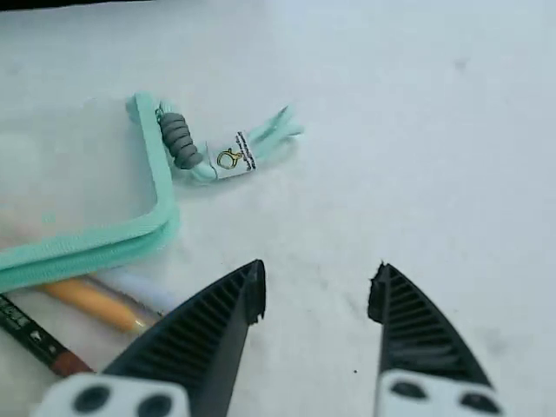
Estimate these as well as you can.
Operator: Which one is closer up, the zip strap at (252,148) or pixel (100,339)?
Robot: pixel (100,339)
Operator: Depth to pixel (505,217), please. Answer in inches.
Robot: 9.1in
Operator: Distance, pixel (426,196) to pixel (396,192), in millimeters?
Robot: 18mm
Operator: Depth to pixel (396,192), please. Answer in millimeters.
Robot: 238mm
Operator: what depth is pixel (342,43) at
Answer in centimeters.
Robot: 32.2cm
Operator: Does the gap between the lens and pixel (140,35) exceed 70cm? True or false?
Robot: false
